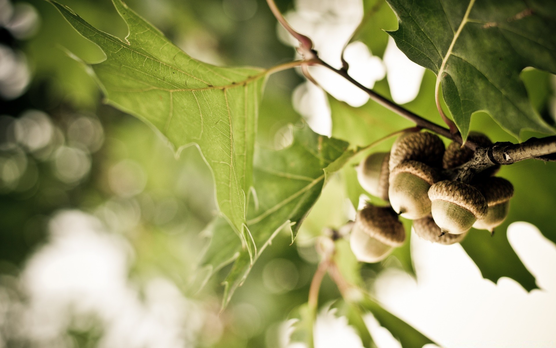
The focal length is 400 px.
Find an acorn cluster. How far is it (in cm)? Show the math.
Position in the image: (425, 195)
Edge pixels: (357, 213), (505, 179)
Apparent size = sqrt((505 - 357)**2 + (213 - 179)**2) = 152 px
Actual size ~ 4.4 cm
Distance = focal length * actual size / apparent size = 400 * 4.4 / 152 = 11.6 cm
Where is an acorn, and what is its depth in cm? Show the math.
Position in the image: (456, 206)
Edge pixels: (429, 194), (484, 217)
Apparent size = sqrt((484 - 429)**2 + (217 - 194)**2) = 60 px
Actual size ~ 1.5 cm
Distance = focal length * actual size / apparent size = 400 * 1.5 / 60 = 10.0 cm
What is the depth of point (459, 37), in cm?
10.0
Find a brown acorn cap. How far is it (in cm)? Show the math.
Position in the image: (460, 196)
Edge pixels: (432, 185), (487, 208)
Apparent size = sqrt((487 - 432)**2 + (208 - 185)**2) = 60 px
Actual size ~ 1.5 cm
Distance = focal length * actual size / apparent size = 400 * 1.5 / 60 = 10.0 cm
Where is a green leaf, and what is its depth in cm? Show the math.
Position in the image: (276, 200)
Edge pixels: (224, 306), (324, 137)
Apparent size = sqrt((324 - 224)**2 + (306 - 137)**2) = 196 px
Actual size ~ 6.9 cm
Distance = focal length * actual size / apparent size = 400 * 6.9 / 196 = 14.1 cm
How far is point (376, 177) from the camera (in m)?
0.13
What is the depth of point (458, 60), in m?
0.10
